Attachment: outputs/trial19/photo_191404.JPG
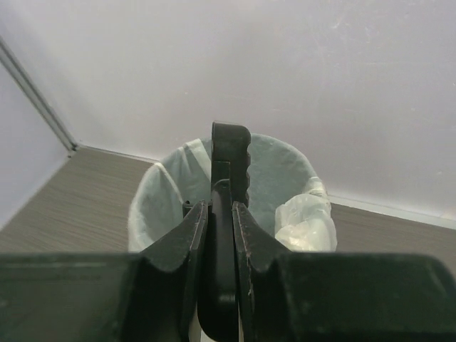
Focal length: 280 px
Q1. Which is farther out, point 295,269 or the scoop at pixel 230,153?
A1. the scoop at pixel 230,153

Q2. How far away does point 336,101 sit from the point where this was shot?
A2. 484 millimeters

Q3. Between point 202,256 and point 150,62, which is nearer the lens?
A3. point 202,256

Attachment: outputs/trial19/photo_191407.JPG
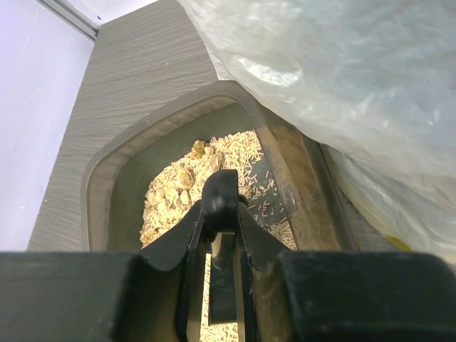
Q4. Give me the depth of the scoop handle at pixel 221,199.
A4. 110 millimeters

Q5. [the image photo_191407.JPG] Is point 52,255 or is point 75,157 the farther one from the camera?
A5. point 75,157

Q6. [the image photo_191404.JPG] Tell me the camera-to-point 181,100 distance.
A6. 616 millimeters

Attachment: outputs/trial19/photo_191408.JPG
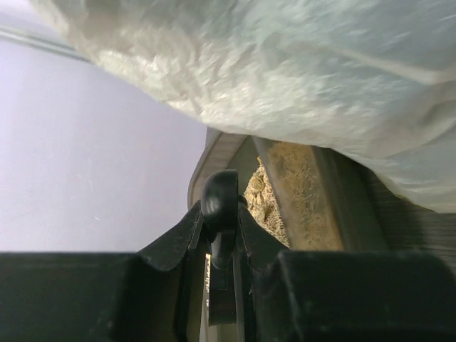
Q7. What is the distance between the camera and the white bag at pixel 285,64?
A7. 135 millimeters

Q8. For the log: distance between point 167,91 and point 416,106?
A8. 133 millimeters

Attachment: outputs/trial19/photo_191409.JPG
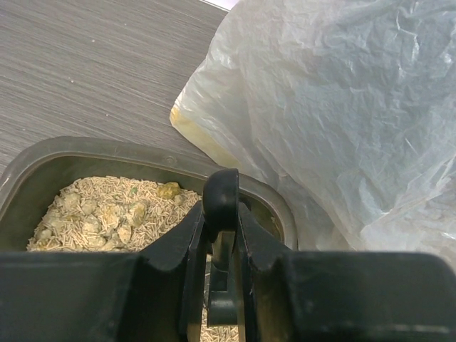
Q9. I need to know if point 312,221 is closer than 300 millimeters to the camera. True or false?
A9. true

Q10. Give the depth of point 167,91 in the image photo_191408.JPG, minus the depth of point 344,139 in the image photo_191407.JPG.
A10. 57 millimeters

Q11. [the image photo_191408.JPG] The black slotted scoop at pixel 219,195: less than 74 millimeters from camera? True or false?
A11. false

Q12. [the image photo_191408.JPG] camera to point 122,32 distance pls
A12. 142 millimeters

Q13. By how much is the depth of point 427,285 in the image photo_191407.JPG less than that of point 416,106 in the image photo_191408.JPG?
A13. 91 millimeters

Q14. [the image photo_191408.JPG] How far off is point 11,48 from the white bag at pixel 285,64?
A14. 848 millimeters

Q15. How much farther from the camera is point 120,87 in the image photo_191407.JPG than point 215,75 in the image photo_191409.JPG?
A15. 272 millimeters

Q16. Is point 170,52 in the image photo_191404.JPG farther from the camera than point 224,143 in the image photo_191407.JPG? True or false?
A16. true

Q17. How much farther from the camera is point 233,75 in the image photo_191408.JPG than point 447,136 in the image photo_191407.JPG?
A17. 45 millimeters

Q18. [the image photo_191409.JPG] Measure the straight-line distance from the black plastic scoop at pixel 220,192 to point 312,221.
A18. 140 millimeters

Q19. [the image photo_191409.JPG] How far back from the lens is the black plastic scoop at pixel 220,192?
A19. 109 millimeters

